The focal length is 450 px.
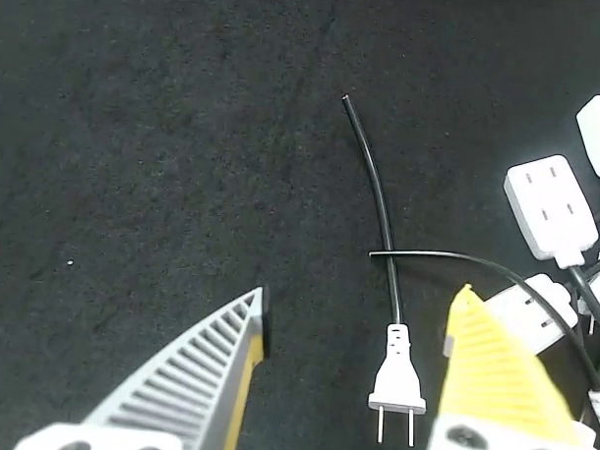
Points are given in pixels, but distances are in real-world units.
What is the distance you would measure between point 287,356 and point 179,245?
0.08 metres

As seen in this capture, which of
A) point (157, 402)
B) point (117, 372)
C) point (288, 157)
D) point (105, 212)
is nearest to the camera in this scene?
point (157, 402)

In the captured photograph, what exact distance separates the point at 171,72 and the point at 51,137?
0.07 metres

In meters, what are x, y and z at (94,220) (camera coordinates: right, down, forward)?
(-0.103, -0.002, 0.223)

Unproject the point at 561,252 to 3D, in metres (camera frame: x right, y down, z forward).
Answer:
(0.128, 0.013, 0.222)

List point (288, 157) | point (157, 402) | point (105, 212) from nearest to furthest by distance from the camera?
point (157, 402)
point (105, 212)
point (288, 157)

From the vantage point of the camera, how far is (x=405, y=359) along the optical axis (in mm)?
206

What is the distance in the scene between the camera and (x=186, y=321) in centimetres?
21.1

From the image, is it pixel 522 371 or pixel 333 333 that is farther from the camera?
pixel 333 333

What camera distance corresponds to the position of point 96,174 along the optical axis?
0.23 meters

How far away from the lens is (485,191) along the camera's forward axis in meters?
0.25

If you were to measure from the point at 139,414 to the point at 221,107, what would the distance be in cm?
19.7

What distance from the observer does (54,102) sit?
243 millimetres

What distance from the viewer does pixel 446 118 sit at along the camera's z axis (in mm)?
265

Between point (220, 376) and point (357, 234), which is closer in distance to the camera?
point (220, 376)

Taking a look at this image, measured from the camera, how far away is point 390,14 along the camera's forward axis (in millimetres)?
288

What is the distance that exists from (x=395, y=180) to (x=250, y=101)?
94 mm

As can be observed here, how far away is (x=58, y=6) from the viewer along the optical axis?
265mm

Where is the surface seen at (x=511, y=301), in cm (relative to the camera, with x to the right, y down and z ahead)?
(9.8, 3.5, 21.0)

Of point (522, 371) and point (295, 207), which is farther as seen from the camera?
point (295, 207)

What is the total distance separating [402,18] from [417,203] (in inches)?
5.07

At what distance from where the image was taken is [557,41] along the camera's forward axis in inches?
11.58

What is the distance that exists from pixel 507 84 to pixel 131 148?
0.23m
